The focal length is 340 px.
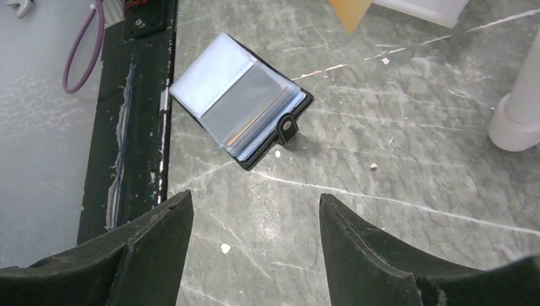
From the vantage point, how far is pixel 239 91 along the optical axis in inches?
14.65

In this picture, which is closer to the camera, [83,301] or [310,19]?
[83,301]

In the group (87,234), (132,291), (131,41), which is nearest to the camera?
(132,291)

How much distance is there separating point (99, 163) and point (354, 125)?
12.54 inches

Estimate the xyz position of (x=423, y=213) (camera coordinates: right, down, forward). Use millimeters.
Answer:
(126, 50, 279)

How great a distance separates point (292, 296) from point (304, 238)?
5.1 centimetres

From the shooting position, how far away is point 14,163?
49.9 cm

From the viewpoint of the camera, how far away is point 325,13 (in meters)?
0.39

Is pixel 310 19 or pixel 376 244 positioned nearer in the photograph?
pixel 376 244

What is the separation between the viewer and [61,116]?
0.50m

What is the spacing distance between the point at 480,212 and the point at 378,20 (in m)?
0.22

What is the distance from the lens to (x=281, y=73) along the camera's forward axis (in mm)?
381

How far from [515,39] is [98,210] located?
467mm

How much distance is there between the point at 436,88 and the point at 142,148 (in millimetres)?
331

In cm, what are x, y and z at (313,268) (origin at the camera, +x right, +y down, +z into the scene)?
(3.8, 10.0, 29.4)

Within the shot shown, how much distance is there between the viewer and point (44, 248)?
414 millimetres

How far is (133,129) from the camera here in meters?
0.43

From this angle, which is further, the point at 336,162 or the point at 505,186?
the point at 336,162

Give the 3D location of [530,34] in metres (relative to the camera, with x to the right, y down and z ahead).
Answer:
(0.229, -0.104, 0.300)

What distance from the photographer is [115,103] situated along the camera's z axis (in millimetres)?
460

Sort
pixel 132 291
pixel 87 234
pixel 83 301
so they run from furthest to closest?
pixel 87 234, pixel 132 291, pixel 83 301

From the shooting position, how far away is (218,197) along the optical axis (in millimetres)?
354

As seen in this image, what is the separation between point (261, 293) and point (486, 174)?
214 millimetres
